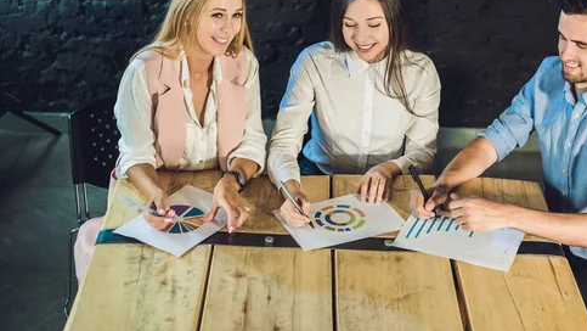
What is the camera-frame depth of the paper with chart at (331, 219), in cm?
207.0
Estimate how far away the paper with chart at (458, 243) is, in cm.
199.8
